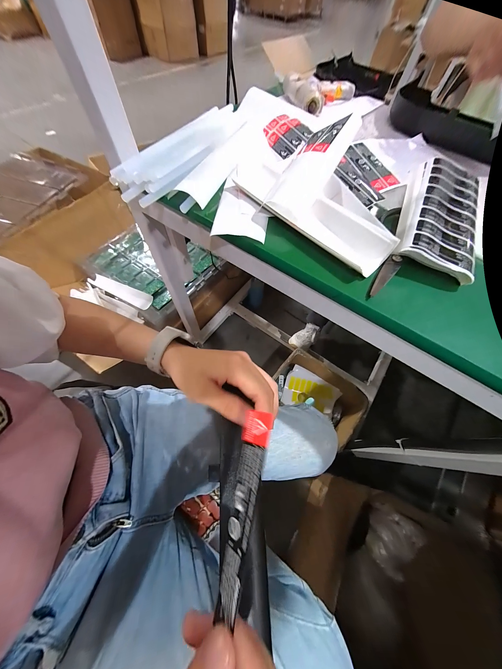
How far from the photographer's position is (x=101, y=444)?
0.293 m

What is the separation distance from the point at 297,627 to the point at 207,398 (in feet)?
1.113

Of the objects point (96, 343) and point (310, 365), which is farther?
point (310, 365)

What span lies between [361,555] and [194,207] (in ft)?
3.479

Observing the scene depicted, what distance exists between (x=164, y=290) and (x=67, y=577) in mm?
749

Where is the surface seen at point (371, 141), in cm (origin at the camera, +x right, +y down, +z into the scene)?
(21.9, -35.1, 39.4)

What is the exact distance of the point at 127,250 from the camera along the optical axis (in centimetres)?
96.9

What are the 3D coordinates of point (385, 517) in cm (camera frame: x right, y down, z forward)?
(42.8, 58.3, 68.1)

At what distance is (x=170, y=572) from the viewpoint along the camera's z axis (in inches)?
11.43

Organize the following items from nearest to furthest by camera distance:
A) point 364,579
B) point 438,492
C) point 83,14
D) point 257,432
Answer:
point 257,432
point 83,14
point 364,579
point 438,492

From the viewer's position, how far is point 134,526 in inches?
10.93

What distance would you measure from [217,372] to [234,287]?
936 millimetres

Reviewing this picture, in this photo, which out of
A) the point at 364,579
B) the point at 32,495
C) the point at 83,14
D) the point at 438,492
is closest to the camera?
the point at 32,495

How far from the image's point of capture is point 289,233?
0.307 metres

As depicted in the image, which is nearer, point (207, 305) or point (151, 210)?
point (151, 210)

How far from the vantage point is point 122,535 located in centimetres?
27.1

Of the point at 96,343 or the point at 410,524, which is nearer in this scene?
the point at 96,343

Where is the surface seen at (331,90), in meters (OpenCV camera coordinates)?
(0.184, -0.558, 0.496)

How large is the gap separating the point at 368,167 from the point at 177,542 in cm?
67.5

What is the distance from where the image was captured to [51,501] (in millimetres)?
189

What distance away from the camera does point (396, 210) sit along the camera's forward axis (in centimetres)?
32.5

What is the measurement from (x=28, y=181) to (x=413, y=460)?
1.525 metres

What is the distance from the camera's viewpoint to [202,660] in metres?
0.104
